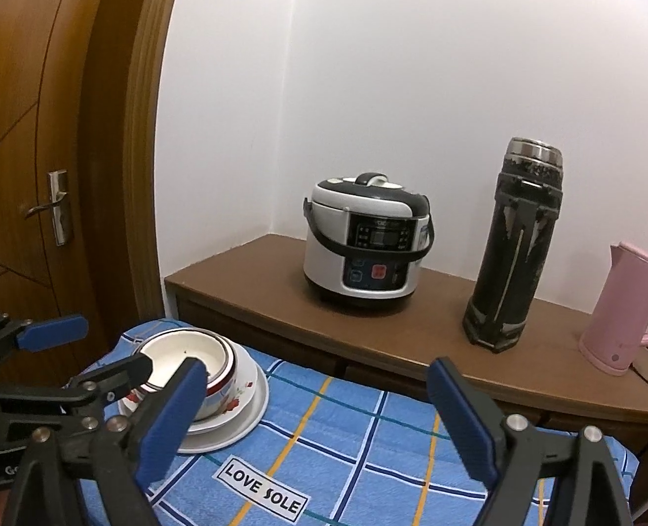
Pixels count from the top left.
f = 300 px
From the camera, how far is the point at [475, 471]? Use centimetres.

I'd estimate 6cm.

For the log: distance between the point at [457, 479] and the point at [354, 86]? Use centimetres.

~80cm

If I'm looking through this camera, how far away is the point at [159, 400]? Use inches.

Its depth is about 3in.

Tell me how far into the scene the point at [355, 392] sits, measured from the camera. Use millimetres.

377mm or so.

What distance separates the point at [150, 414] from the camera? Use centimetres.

It's 7cm away.

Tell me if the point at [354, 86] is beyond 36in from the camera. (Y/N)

N

